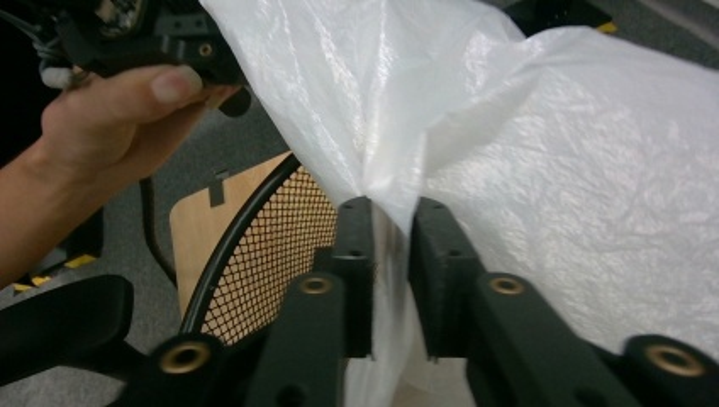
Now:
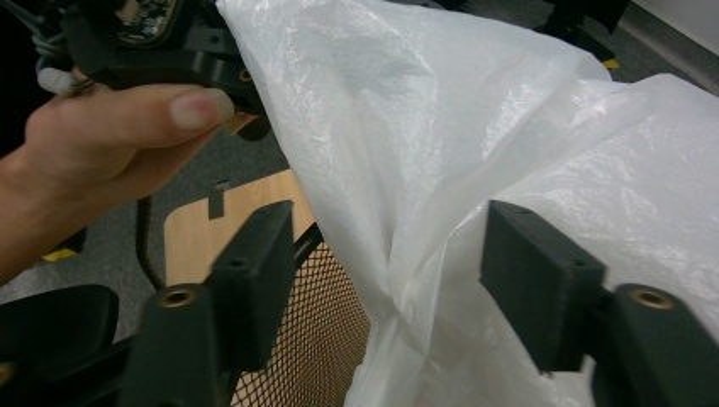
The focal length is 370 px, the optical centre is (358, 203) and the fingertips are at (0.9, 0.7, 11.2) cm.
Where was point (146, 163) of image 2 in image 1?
[145, 144]
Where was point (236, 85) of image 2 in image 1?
[197, 60]
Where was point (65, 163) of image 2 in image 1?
[77, 148]
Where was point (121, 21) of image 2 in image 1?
[100, 19]
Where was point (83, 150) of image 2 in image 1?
[90, 133]
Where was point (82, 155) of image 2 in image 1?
[89, 138]
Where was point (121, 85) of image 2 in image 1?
[109, 72]
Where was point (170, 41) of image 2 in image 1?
[142, 31]
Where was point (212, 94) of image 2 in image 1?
[182, 70]
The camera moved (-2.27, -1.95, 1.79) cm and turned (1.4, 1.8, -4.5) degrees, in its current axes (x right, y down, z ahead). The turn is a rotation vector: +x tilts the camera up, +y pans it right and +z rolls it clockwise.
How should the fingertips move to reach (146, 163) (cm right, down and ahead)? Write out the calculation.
Same point in image 1: (145, 144)
Lens distortion: small
Without the rotation = (145, 144) rotated by (-1.4, -1.8, 4.5) degrees = (135, 135)
Disparity in y = 135 − 163 = -28 px
Pixels from centre = 135 − 203 = -68 px
Depth = (focal length × move down − pixels from centre × move ahead) / disparity = (370 × (-1.95) − (-68) × 1.79) / (-28) = (-721.5 − (-121.72)) / (-28) = -599.78 / (-28) = 21.4 cm
Right of the camera = (x − centre x) × depth / focal length = (146 − 358) × 21.4 / 370 = -12.3 cm
Down from the camera = (y − centre y) × depth / focal length = (163 − 203) × 21.4 / 370 = -2.3 cm
Offset = (right, down, depth) − fingertips = (-12.3, -2.3, 21.4) − (0.9, 0.7, 11.2) = (-13.2, -3.0, 10.2) cm
Between the fingers? no
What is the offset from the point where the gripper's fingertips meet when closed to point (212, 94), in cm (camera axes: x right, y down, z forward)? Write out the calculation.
Same point in image 1: (182, 70)
Lens distortion: small
Without the rotation = (182, 70) rotated by (-1.4, -1.8, 4.5) degrees = (180, 64)
Disparity in x = 180 − 212 = -32 px
Pixels from centre = 180 − 358 = -178 px
Depth = (focal length × move right − pixels from centre × move ahead) / disparity = (370 × (-2.27) − (-178) × 1.79) / (-32) = (-839.9 − (-318.62)) / (-32) = -521.28 / (-32) = 16.3 cm
Right of the camera = (x − centre x) × depth / focal length = (212 − 358) × 16.3 / 370 = -6.4 cm
Down from the camera = (y − centre y) × depth / focal length = (94 − 203) × 16.3 / 370 = -4.8 cm
Offset = (right, down, depth) − fingertips = (-6.4, -4.8, 16.3) − (0.9, 0.7, 11.2) = (-7.3, -5.5, 5.1) cm
Between the fingers? no
